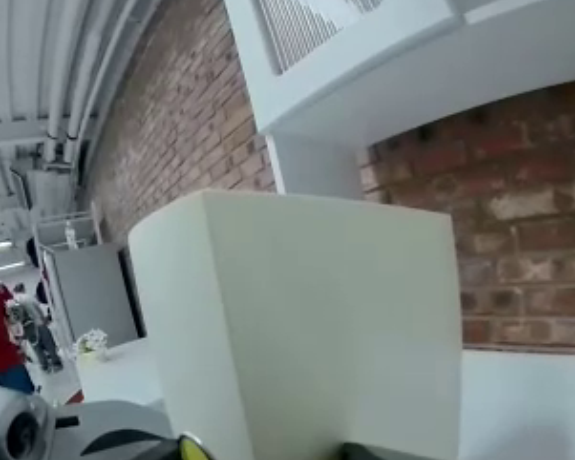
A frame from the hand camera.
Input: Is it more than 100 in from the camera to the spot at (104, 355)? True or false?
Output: False.
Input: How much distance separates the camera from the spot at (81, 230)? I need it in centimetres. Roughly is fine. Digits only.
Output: 256
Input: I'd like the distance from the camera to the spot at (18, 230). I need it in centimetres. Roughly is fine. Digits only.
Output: 371
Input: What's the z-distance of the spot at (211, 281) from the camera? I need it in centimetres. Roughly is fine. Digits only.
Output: 7
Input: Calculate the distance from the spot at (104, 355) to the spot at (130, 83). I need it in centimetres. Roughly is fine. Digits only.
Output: 165
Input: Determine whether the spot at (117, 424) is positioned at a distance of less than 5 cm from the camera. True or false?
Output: False.
